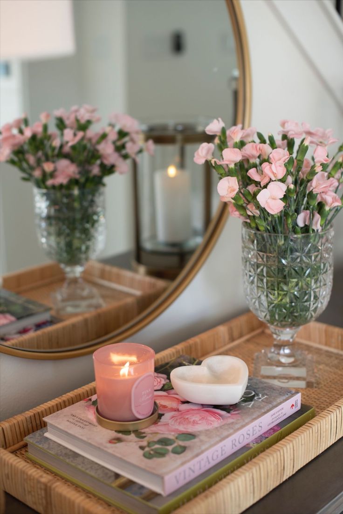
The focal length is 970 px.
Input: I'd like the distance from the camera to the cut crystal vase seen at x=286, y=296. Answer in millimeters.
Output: I'd estimate 1295 millimeters.
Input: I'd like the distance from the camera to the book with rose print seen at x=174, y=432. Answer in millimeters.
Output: I'd estimate 1122 millimeters.
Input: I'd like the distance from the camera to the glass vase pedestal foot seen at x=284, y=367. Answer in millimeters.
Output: I'd estimate 1369 millimeters.
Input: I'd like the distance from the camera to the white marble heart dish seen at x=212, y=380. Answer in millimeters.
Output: I'd estimate 1204 millimeters.
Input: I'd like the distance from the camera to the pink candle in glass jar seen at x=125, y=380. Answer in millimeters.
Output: I'd estimate 1115 millimeters.
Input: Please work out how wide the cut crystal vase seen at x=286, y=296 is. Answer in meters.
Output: Roughly 0.112 meters.
